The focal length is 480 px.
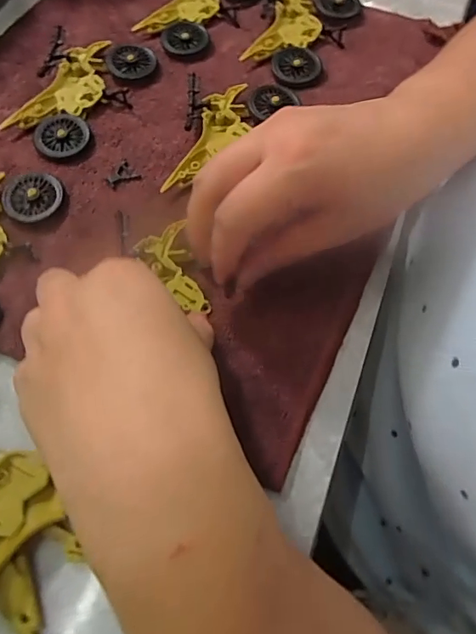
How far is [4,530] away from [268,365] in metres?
0.140

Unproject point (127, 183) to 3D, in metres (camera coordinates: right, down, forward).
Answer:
(-0.073, -0.089, 0.309)

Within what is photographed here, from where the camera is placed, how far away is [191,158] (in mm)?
309

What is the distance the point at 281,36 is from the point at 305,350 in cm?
26.2

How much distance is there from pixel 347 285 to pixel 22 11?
367mm

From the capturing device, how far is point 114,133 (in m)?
0.330

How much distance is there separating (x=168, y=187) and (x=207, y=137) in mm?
50

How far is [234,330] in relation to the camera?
0.870ft

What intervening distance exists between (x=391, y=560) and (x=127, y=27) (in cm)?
46.2

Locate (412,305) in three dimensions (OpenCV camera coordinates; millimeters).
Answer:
(97, -9, 272)

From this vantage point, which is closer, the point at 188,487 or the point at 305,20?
the point at 188,487

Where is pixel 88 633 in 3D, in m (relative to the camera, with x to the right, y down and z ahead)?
(-0.063, 0.131, 0.218)

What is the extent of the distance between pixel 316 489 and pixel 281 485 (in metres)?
0.017

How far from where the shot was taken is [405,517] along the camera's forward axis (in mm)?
330

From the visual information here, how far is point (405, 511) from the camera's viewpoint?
32.9 centimetres

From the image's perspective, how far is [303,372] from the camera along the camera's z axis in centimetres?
25.9

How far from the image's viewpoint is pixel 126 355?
162 mm

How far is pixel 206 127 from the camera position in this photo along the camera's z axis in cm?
32.2

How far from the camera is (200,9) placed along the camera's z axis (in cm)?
37.8
